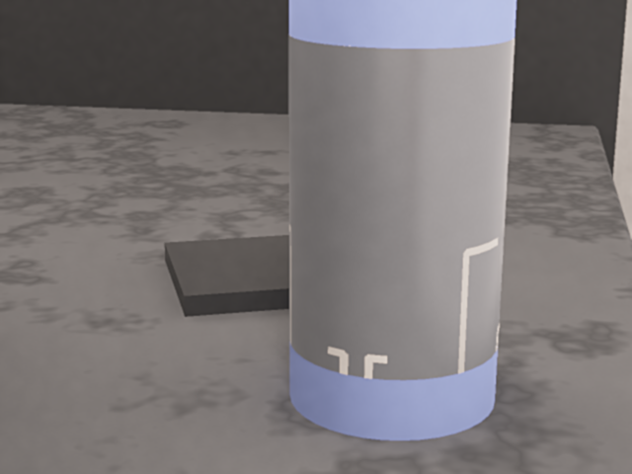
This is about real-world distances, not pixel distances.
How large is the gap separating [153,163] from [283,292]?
0.678ft

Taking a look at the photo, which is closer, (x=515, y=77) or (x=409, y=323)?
(x=409, y=323)

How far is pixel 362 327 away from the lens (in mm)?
256

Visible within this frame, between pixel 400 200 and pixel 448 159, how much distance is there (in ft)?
0.045

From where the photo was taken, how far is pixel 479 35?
0.792ft

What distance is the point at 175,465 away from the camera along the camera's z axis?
0.823ft

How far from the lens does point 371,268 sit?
0.826 feet

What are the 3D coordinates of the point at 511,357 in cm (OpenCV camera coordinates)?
(5.3, 3.3, 31.0)

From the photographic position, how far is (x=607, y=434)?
26.6 centimetres

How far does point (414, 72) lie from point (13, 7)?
479mm

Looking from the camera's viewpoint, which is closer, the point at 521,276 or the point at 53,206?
the point at 521,276

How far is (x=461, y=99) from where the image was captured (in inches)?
9.56

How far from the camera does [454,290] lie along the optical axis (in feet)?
0.838

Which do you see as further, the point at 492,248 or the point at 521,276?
the point at 521,276

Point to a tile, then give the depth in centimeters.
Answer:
(230,275), 35.6 centimeters

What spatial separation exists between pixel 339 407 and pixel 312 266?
0.110ft

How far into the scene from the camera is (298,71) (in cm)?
25.3

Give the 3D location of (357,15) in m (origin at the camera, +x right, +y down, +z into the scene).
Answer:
(0.009, -0.046, 0.238)
